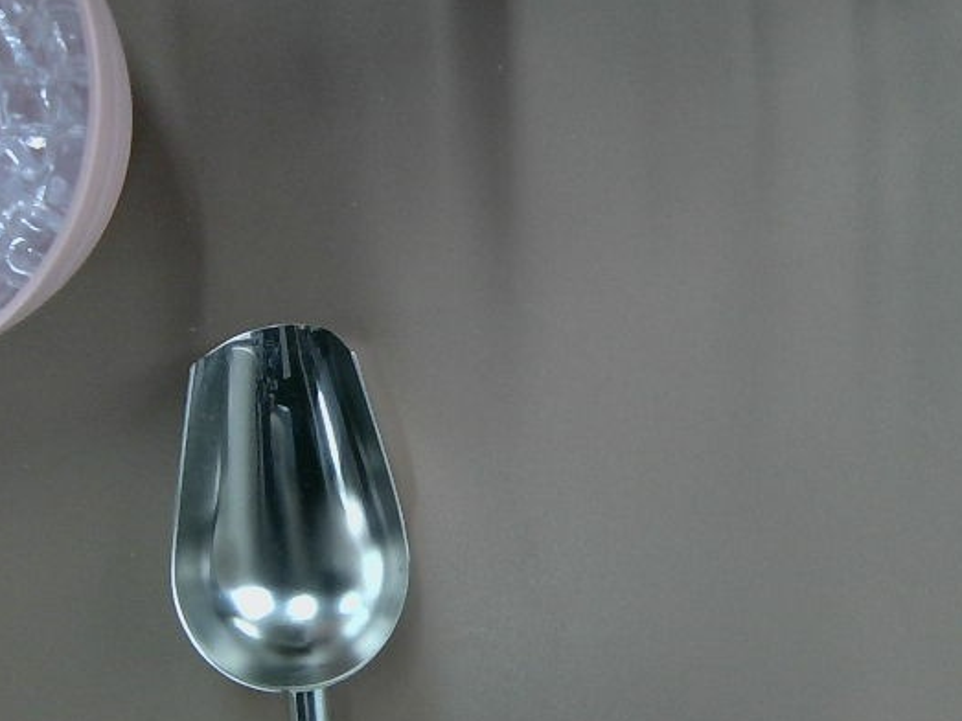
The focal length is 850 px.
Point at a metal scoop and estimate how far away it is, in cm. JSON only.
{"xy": [289, 534], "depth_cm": 34.9}
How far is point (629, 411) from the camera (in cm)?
37.3
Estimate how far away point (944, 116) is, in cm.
35.4
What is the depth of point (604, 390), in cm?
37.2
